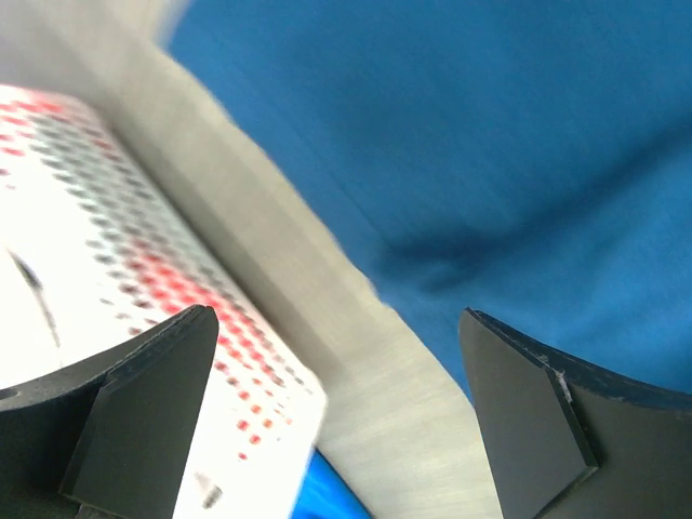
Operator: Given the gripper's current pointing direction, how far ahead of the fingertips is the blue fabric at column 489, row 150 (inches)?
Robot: 2.5 inches.
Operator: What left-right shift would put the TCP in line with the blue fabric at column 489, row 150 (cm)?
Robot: Right 6.2 centimetres.
